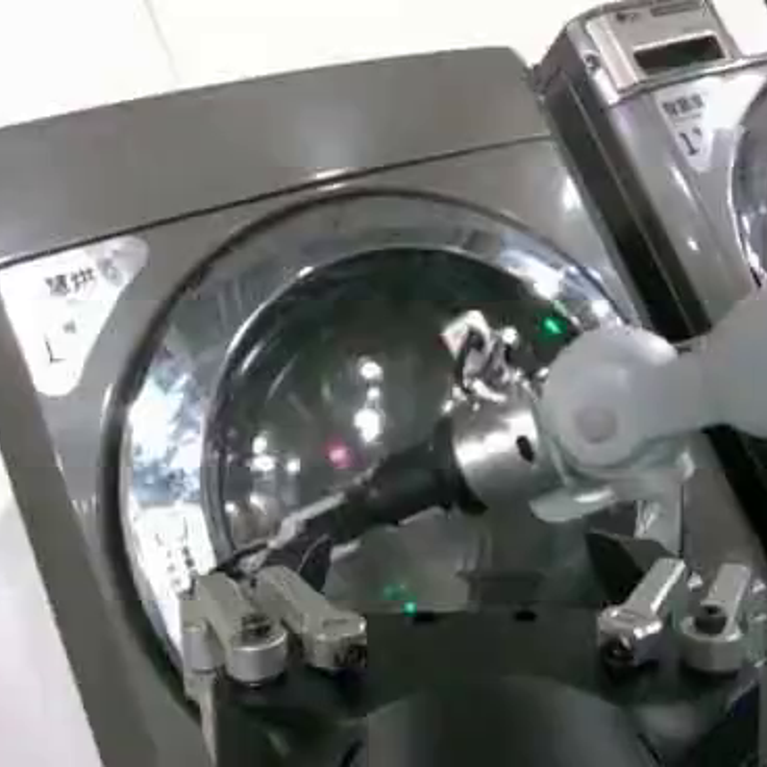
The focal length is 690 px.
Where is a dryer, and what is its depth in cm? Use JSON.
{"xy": [221, 249], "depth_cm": 67.1}
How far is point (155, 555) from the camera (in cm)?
55.3
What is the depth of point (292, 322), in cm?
67.2
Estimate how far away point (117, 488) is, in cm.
58.0
